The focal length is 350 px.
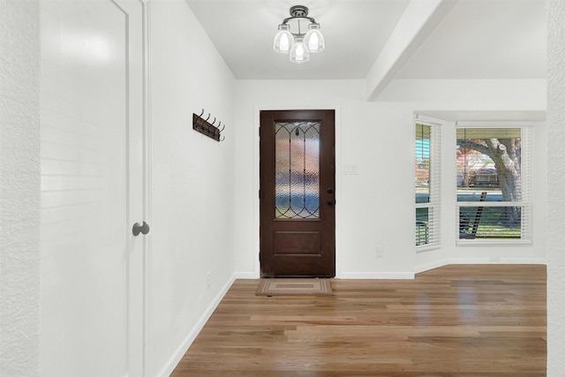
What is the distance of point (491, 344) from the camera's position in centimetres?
251

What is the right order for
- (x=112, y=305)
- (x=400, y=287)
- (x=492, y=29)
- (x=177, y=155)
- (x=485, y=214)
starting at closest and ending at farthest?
(x=112, y=305)
(x=177, y=155)
(x=492, y=29)
(x=400, y=287)
(x=485, y=214)

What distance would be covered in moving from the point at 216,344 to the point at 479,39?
324cm

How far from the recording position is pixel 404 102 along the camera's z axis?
164 inches

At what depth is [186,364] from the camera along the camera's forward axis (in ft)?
7.33

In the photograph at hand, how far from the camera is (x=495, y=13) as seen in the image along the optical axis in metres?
2.52

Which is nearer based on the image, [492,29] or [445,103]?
[492,29]

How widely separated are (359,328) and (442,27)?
245cm

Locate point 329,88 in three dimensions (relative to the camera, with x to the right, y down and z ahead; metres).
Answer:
(0.57, -1.20, 4.21)

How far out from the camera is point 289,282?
402 cm

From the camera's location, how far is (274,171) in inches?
168

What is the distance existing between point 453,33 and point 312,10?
48.6 inches

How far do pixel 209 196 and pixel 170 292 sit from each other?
109 centimetres

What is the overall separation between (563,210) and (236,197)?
145 inches

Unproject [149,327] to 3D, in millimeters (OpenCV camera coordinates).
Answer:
(-690, 720, 1825)

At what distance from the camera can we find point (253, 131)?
4.25 meters

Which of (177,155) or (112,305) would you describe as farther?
(177,155)

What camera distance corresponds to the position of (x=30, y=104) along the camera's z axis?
0.80 metres

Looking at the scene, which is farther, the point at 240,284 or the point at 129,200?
the point at 240,284

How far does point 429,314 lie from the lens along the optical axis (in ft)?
10.0

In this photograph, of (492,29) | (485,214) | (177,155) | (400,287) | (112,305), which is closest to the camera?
(112,305)

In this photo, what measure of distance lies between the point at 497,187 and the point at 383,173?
204 cm

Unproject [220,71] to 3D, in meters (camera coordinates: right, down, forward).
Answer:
(-0.61, -1.13, 3.42)
